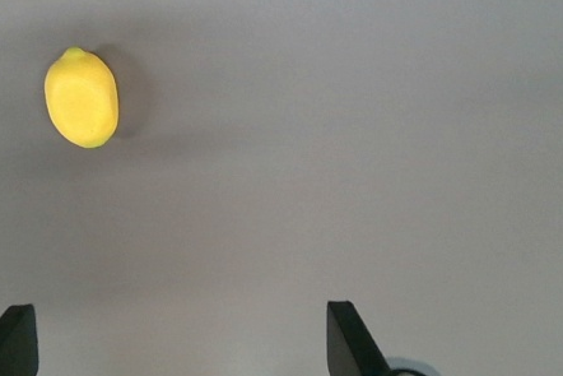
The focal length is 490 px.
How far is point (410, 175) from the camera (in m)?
0.505
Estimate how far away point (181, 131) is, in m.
0.486
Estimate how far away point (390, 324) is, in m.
0.562
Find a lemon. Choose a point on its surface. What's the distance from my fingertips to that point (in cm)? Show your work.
Where the fingertips would meet: at (182, 311), depth ≈ 16.4 cm
Lemon: at (79, 84), depth ≈ 41.5 cm
Forward = object depth - fingertip depth = 41.5 - 16.4 = 25.1 cm
Right of the fingertips ≈ -10.3 cm
Down from the fingertips ≈ -9.9 cm
Straight-line distance = sqrt(forward^2 + right^2 + down^2) = sqrt(25.1^2 + (-10.3)^2 + (-9.9)^2) = 28.9 cm
